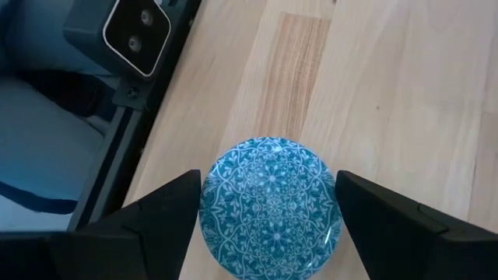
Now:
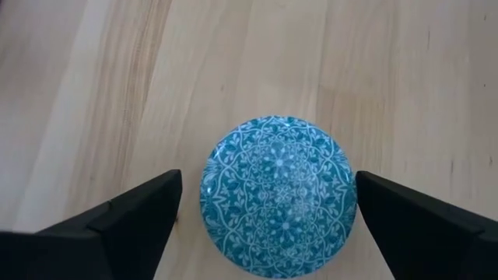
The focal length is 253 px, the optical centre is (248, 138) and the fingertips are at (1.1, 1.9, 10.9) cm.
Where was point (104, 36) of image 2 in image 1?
[271, 57]
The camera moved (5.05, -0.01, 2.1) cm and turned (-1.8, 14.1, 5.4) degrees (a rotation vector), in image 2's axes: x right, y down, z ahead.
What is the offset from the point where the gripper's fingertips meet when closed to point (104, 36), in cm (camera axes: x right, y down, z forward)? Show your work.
Same point in image 1: (271, 57)
Lens distortion: small
Corrected for the turn = (271, 57) rotated by (1.8, -14.1, -5.4) degrees = (200, 48)
Shift in x = 200 - 104 = 96 px
Pixels from centre = 200 - 248 = -48 px
Depth = (focal length × move right - pixels from centre × move ahead) / shift = (253 × 5.05 - (-48) × 2.1) / 96 = (1277.65 - (-100.8)) / 96 = 1378.45 / 96 = 14.4 cm
Right of the camera = (x - centre x) × depth / focal length = (104 - 248) × 14.4 / 253 = -8.2 cm
Down from the camera = (y - centre y) × depth / focal length = (36 - 138) × 14.4 / 253 = -5.8 cm
Offset = (right, down, depth) - fingertips = (-8.2, -5.8, 14.4) - (1.1, 1.9, 10.9) = (-9.3, -7.7, 3.5) cm
Would closing now pinch that exact spot? no
